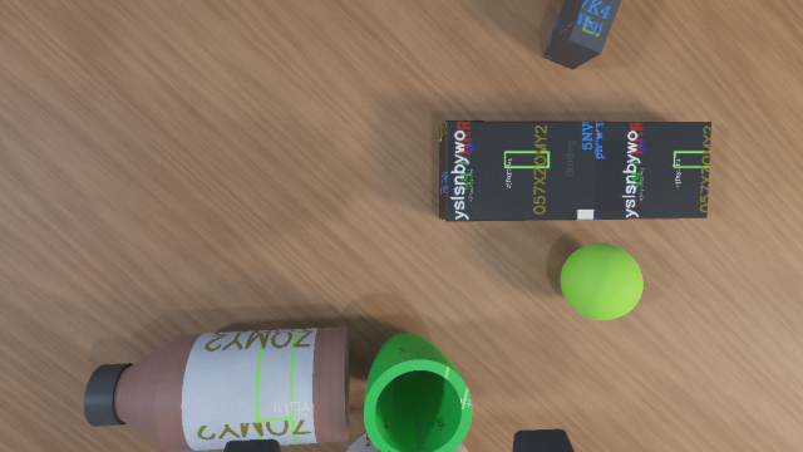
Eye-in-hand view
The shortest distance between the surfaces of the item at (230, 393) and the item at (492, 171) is 3 in.
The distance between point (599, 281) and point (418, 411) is 5 in.
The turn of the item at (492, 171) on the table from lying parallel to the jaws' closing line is 1 degree.
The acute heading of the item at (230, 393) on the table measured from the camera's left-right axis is 1 degree.
